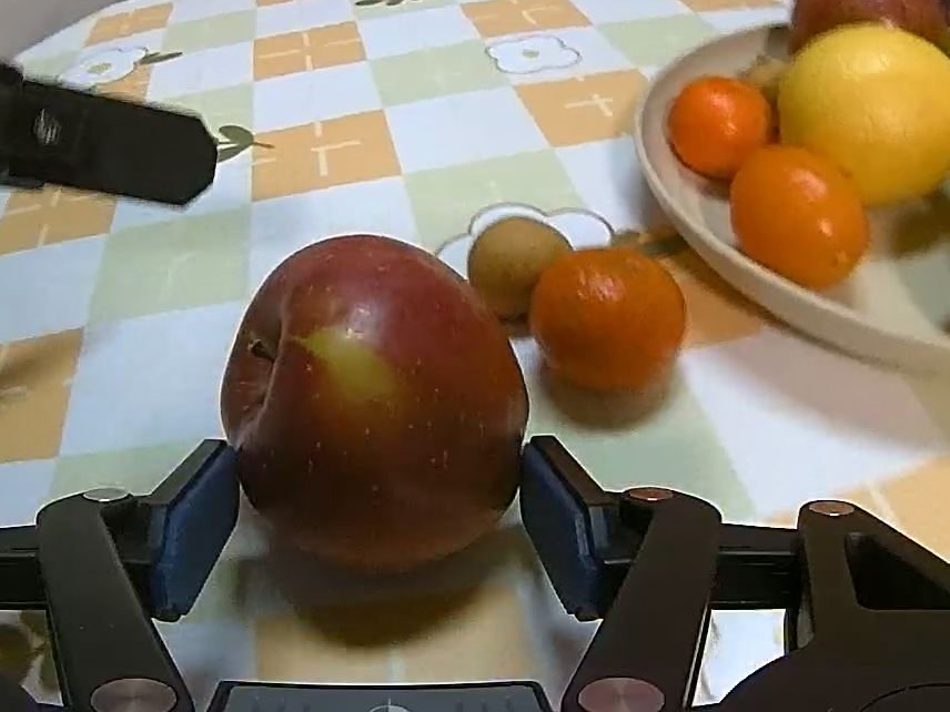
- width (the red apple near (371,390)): 4.8 cm
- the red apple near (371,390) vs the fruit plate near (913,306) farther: The fruit plate
